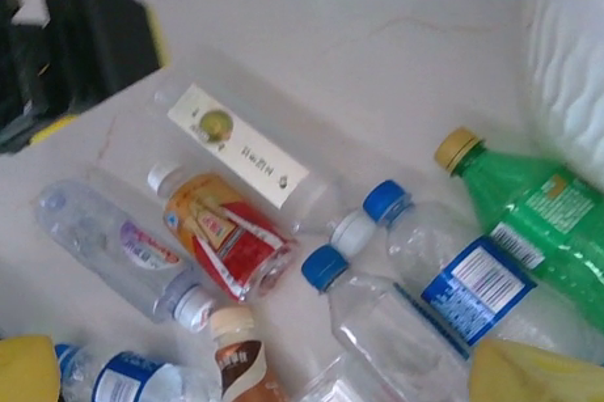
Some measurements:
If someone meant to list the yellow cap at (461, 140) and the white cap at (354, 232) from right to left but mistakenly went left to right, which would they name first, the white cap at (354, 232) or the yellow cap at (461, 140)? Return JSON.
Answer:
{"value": "the white cap"}
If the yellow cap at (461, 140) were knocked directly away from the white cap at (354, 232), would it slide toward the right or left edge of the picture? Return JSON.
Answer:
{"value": "right"}
